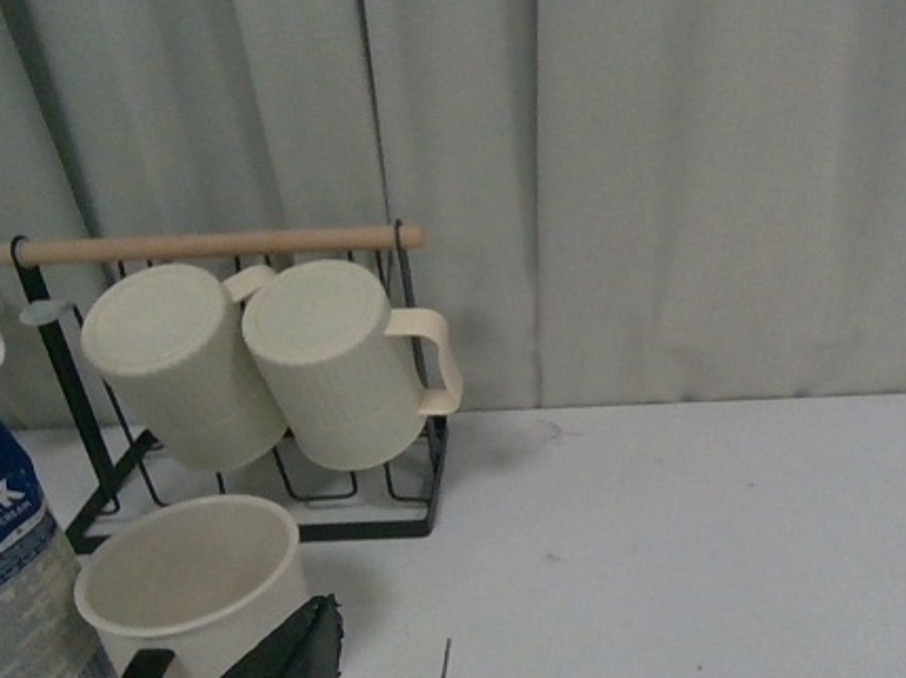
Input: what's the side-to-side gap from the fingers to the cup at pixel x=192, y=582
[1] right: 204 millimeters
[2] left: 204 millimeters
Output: 2
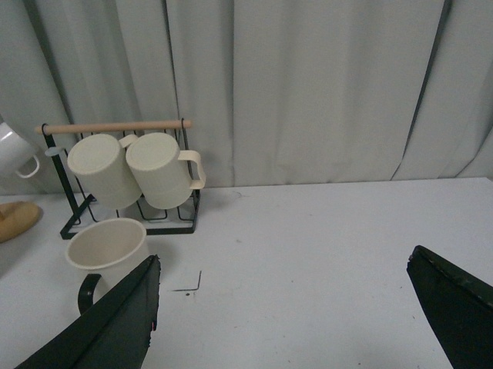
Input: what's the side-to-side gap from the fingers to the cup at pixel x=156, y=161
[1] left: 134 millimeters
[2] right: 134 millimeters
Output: 1
